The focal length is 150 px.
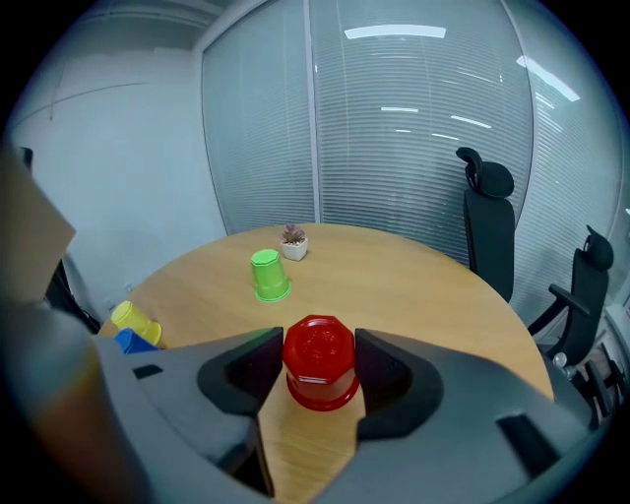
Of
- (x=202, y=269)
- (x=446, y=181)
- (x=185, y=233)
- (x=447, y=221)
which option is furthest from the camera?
(x=185, y=233)

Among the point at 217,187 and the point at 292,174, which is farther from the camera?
the point at 217,187

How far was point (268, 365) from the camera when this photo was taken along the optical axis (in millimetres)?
75

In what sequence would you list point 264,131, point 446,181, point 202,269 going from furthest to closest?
point 264,131
point 446,181
point 202,269

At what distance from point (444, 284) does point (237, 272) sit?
48.3cm

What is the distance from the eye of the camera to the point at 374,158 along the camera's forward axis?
594 millimetres

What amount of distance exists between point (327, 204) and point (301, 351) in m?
0.82

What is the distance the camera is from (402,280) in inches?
11.65

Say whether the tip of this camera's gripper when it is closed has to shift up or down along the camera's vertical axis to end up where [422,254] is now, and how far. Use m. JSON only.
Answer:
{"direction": "up", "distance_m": 0.055}

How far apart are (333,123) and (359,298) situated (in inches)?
31.10

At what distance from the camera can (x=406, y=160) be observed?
1.760ft

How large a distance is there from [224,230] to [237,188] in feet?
1.95

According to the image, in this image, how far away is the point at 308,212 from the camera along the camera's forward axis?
902 millimetres

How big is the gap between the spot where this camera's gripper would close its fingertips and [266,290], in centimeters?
16.1

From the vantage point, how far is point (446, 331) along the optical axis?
179 mm

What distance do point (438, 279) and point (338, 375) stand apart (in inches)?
13.80

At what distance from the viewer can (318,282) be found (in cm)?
29.9

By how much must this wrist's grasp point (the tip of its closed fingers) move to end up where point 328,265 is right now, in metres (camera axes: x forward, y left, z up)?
(0.243, -0.035, 0.028)

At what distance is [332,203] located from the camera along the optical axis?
0.81m

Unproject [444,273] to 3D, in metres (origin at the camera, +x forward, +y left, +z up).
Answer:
(0.307, -0.326, -0.046)

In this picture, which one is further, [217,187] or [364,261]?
[217,187]

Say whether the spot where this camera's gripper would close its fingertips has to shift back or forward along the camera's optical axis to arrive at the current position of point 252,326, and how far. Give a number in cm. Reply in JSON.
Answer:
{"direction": "forward", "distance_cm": 10.2}

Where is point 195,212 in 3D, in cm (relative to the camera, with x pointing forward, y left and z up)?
(117.7, 117.7, 41.8)

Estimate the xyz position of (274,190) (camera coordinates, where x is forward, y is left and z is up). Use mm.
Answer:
(928, 284, 434)

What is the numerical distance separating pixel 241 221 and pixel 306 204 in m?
0.72

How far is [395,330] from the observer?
0.644 feet

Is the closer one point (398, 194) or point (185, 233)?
point (398, 194)
